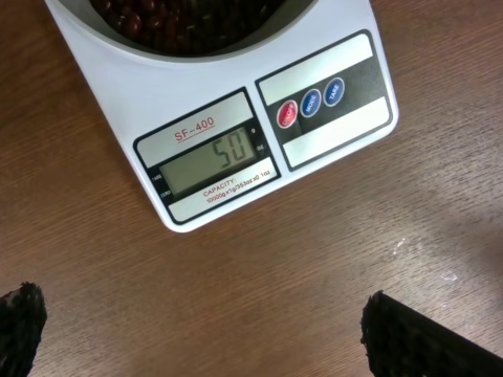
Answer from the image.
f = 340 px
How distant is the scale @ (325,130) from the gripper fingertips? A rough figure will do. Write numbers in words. Fourteen centimetres
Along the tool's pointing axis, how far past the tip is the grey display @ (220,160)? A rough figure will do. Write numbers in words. Eleven centimetres
